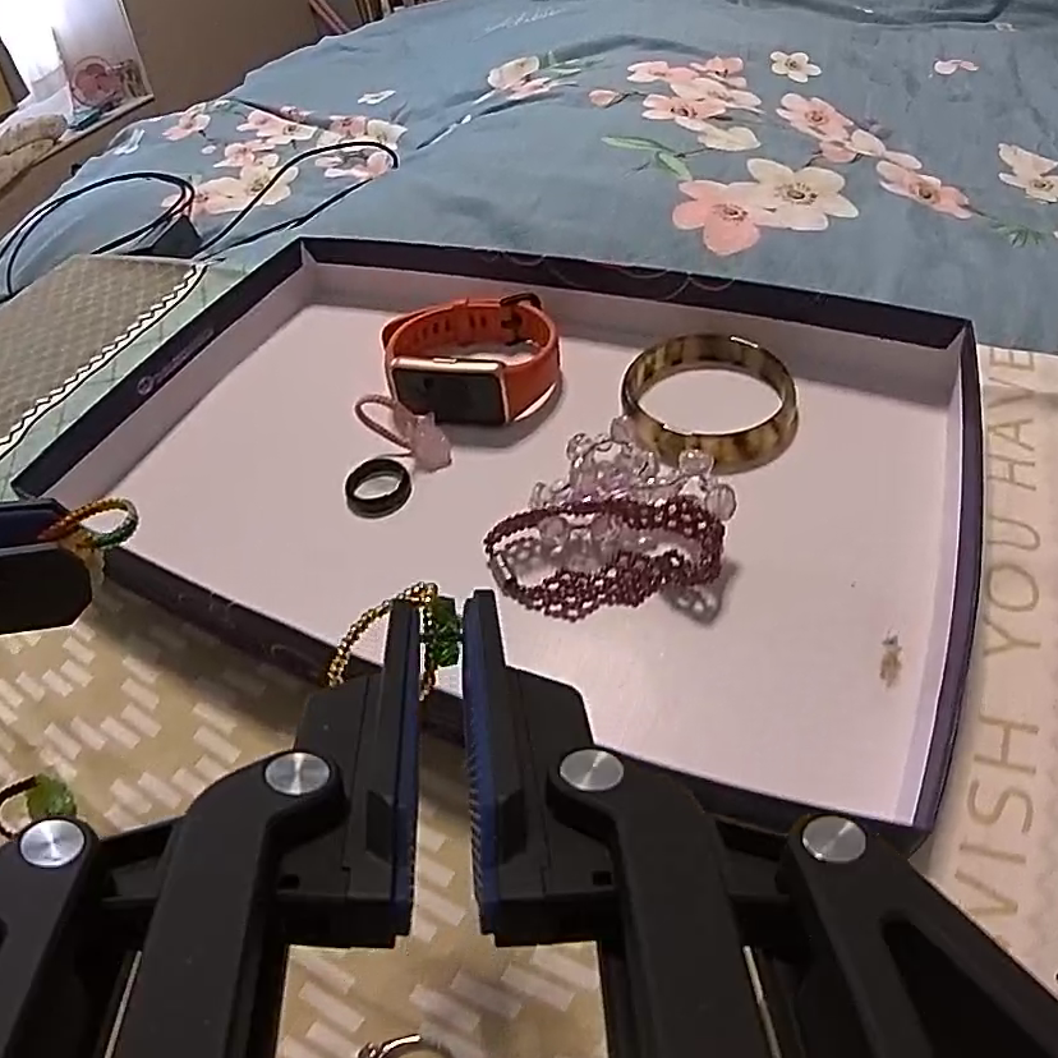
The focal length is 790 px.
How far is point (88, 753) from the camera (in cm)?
20.4
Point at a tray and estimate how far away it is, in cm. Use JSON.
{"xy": [234, 436], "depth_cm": 30.9}
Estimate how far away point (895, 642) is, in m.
0.179
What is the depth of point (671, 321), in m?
0.290
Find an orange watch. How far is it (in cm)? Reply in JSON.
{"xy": [454, 390], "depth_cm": 27.3}
